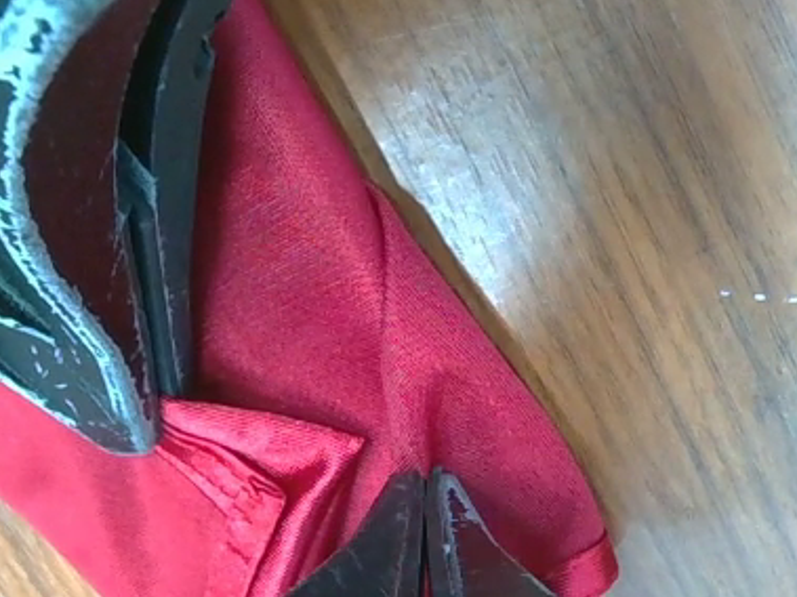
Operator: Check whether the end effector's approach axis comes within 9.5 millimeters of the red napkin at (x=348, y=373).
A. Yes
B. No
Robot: B
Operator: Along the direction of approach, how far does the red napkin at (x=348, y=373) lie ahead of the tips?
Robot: 15 millimeters
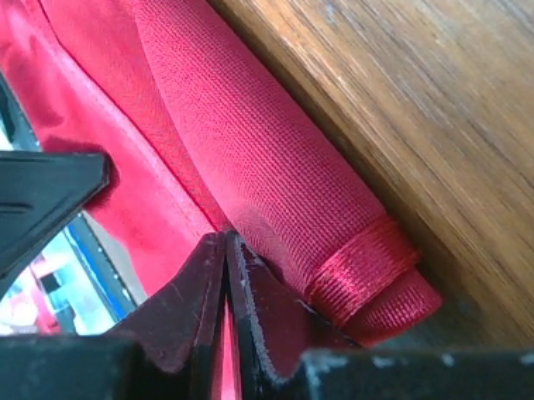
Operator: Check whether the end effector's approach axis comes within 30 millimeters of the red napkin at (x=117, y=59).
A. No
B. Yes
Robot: A
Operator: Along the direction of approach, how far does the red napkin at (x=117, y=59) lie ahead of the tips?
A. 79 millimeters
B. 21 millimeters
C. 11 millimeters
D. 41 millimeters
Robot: D
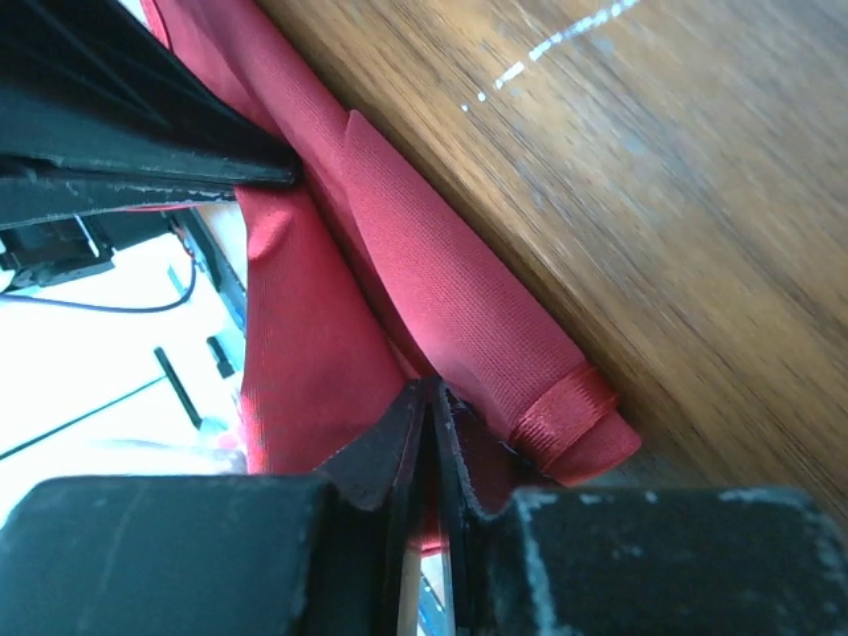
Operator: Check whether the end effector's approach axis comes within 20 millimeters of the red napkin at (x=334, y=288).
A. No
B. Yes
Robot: A
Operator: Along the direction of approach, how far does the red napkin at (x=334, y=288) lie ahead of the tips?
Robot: 16 millimeters
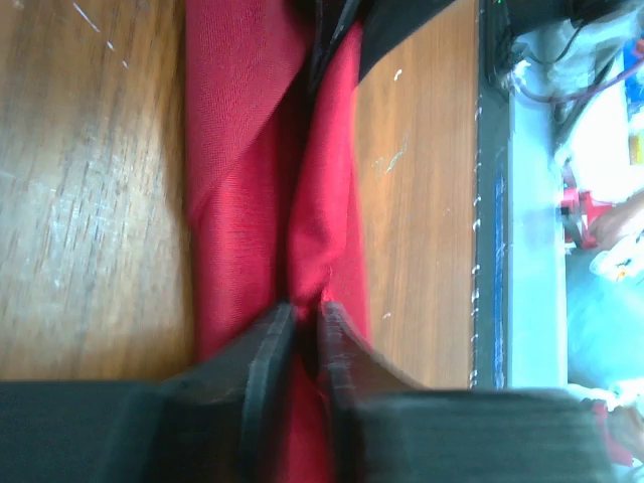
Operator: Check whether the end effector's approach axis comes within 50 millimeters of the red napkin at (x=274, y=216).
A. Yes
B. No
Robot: A
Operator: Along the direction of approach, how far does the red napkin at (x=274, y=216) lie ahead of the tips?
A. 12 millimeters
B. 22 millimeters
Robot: B
